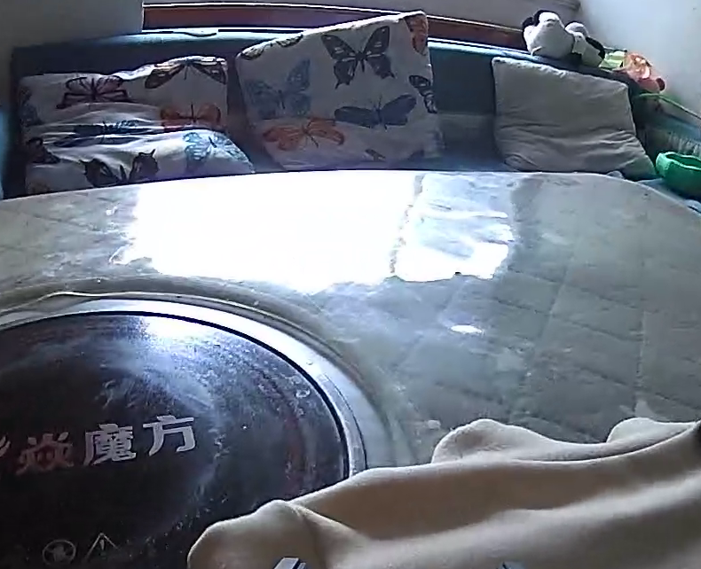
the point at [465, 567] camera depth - 15 centimeters
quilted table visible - Yes
